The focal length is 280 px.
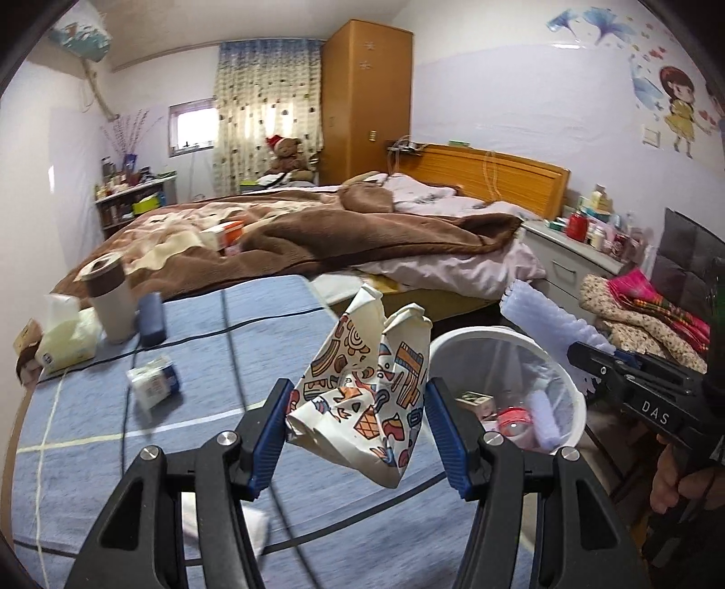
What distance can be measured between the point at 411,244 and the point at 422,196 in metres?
0.813

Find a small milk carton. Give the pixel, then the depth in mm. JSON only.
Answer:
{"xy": [152, 383], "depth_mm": 232}

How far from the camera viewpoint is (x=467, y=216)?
0.901 m

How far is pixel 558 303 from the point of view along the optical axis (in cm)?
76.3

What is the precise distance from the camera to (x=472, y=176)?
1370 millimetres

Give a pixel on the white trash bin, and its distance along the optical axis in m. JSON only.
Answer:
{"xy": [576, 399], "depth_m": 0.271}

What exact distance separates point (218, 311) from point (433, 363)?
0.345 meters

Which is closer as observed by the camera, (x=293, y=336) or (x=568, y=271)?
(x=293, y=336)

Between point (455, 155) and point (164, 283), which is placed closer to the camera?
point (164, 283)

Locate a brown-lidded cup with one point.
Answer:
(111, 304)

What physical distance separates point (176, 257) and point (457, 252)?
0.830 m

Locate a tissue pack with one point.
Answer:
(68, 345)

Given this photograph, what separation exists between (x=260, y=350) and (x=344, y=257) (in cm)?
48.1

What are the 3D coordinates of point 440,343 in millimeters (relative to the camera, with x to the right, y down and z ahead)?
(110, 41, 363)

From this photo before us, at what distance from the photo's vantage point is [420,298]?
2.648 ft

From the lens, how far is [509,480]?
0.176 ft

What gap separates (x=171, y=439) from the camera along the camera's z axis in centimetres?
22.1

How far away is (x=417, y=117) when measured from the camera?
178.4cm

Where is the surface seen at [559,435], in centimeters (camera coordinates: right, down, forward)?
(24.9, 15.2, 25.4)

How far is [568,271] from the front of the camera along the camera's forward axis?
0.701 m

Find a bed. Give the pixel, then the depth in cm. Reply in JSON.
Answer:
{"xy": [363, 236], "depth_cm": 74.6}

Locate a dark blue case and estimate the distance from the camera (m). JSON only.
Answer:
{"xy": [152, 317], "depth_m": 0.360}

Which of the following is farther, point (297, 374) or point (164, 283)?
point (164, 283)
